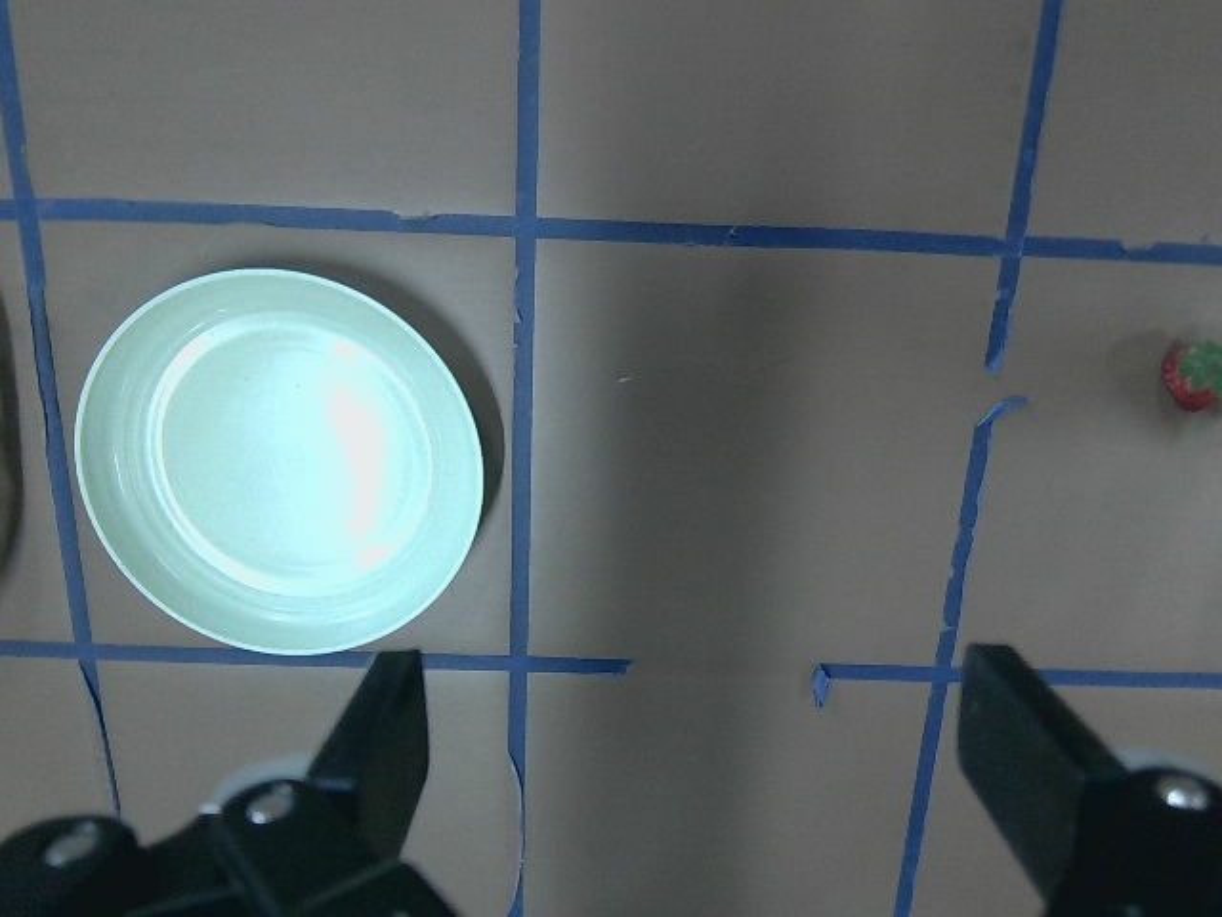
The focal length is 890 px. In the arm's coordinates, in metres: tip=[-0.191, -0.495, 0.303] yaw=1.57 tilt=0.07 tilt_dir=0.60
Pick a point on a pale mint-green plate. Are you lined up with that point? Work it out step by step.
Pale mint-green plate: pixel (281, 469)
Where the gripper would land: (639, 377)
Error right in the image ≈ -0.183 m
Error up in the image ≈ -0.043 m
Image right, in the arm's axes = (cos(yaw), sin(yaw)) = (cos(1.57), sin(1.57)) = (0.001, 1.000)
Image up, in the arm's axes = (-sin(yaw), cos(yaw)) = (-1.000, 0.001)
Move = error right * image right + error up * image up = -0.183 * (0.001, 1.000) + (-0.043) * (-1.000, 0.001) = (0.043, -0.183) m
Goal = tip + move = (-0.191, -0.495) + (0.043, -0.183) = (-0.148, -0.678) m
Distance to move = sqrt(0.043^2 + (-0.183)^2) = 0.188 m
Lined up (within 0.02 m)? 0.188 >= 0.02, so no
